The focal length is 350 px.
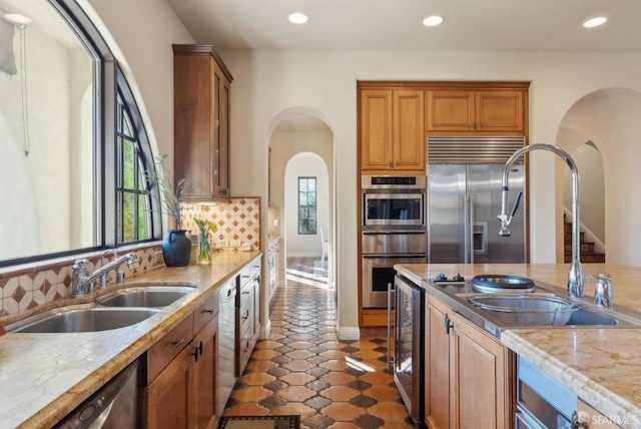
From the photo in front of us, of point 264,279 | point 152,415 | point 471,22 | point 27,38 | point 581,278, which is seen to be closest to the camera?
point 152,415

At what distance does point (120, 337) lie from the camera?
106cm

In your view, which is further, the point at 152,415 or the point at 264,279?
the point at 264,279

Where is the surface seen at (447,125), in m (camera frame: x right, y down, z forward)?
(1.35, -0.95, 3.72)

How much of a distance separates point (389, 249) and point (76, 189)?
2749 mm

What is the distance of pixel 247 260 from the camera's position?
2889 mm

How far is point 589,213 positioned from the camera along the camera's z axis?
6449mm

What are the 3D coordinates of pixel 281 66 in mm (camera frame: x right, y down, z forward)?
(-403, -1542, 3639)

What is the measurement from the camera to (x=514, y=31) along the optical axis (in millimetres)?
3256

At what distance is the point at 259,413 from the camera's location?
2.25m

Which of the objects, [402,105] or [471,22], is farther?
[402,105]

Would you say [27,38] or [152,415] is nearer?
[152,415]

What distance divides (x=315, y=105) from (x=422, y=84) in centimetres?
116

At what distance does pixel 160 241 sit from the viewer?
2748 mm

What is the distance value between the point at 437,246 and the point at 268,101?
2.32m

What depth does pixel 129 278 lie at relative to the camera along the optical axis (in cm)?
209

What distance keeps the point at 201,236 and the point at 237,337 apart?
86 centimetres

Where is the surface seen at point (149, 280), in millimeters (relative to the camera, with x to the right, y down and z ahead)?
(-982, 377, 2004)

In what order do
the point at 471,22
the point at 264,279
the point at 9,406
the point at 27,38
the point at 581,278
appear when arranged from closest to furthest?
1. the point at 9,406
2. the point at 581,278
3. the point at 27,38
4. the point at 471,22
5. the point at 264,279

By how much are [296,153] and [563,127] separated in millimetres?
3993

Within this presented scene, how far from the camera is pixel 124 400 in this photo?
978 mm

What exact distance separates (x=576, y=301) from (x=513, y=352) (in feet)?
1.63

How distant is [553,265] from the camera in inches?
97.6
